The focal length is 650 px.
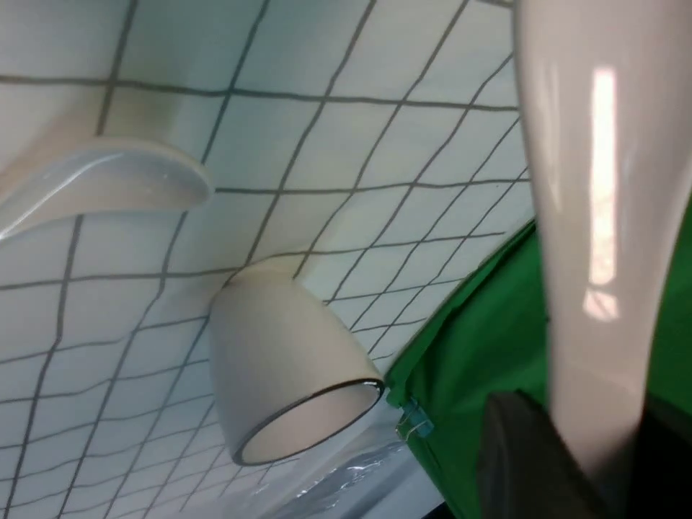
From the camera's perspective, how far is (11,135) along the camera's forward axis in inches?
7.75

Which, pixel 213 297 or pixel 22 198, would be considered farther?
pixel 213 297

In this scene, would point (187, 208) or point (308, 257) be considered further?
point (308, 257)

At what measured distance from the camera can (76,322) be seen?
0.287m

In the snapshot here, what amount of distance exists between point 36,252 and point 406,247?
0.659ft

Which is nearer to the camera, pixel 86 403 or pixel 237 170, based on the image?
pixel 237 170

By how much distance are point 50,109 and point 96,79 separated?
1.6 centimetres

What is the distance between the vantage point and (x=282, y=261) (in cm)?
32.5

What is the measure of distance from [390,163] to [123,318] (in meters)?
0.143

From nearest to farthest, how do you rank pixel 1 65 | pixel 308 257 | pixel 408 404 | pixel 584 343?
pixel 584 343 → pixel 1 65 → pixel 308 257 → pixel 408 404

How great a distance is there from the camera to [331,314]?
320 millimetres

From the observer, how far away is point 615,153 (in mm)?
98

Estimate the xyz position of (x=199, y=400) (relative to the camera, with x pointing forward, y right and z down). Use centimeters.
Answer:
(41.7, -9.4, 9.1)

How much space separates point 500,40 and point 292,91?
0.092 meters

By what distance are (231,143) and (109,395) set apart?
0.608 feet

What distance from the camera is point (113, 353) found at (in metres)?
0.323

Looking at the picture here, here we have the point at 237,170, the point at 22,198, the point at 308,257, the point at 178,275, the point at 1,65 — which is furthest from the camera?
the point at 308,257

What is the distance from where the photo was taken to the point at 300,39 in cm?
22.0

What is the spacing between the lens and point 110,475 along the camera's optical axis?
45.0 cm

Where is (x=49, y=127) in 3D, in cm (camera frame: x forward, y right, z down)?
(20.0, -9.1, -4.1)

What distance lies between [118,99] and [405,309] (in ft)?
0.925

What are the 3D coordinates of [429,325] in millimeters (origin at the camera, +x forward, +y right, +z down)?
(488, 62, 49)

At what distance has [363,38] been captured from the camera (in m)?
0.232
